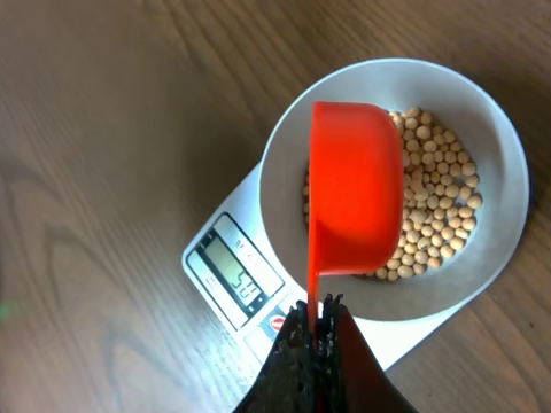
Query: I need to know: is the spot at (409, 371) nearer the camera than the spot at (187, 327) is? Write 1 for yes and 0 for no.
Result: 1
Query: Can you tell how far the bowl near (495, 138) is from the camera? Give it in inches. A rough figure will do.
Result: 6 inches
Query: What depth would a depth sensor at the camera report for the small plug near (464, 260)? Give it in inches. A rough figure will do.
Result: This photo doesn't show any small plug.
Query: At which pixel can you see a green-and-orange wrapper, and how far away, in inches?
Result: I can't tell, because I don't see any green-and-orange wrapper.
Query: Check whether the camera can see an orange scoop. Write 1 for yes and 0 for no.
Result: 1
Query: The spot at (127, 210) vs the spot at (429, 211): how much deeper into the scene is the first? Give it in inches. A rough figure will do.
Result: 6 inches
